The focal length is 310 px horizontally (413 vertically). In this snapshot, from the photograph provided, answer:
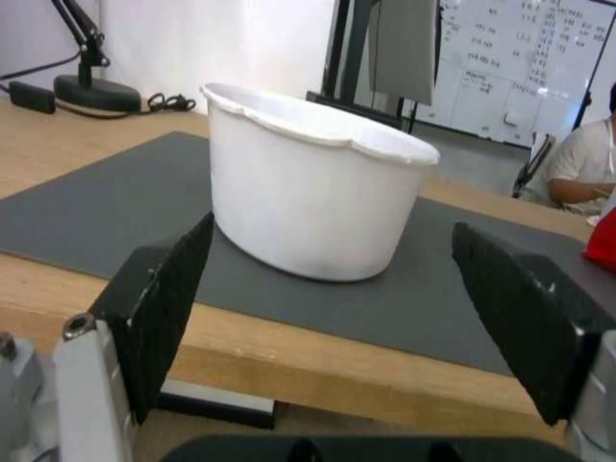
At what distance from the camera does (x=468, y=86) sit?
2.741 metres

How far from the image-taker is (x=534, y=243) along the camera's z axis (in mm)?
520

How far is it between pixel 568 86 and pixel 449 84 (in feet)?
3.495

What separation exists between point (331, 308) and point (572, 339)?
18.1 cm

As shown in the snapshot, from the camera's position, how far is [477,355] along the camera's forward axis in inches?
9.49

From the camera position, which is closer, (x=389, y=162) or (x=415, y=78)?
(x=389, y=162)

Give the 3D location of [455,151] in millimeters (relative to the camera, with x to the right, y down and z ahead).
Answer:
(1475, -612, 3082)

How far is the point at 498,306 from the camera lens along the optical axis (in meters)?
0.102

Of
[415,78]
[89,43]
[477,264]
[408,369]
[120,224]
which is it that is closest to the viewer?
[477,264]

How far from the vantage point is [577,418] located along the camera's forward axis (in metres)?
0.076

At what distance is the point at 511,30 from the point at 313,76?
268.1 centimetres

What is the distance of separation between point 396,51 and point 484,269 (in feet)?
6.312

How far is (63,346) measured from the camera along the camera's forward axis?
7.1 cm

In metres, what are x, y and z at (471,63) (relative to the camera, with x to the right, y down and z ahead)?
(1.421, -1.102, 2.669)

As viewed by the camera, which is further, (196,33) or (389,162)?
(196,33)

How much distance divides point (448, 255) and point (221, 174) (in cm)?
28.6

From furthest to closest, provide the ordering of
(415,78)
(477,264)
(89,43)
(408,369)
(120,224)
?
(415,78) > (89,43) > (120,224) > (408,369) > (477,264)

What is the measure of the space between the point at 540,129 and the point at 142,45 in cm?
335.1

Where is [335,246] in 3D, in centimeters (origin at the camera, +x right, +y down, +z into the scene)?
(2.3, 0.8, 25.2)

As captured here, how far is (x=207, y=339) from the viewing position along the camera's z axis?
0.204m

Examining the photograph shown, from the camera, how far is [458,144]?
3.062m

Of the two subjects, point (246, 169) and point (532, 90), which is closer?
point (246, 169)

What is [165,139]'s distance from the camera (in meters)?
0.509
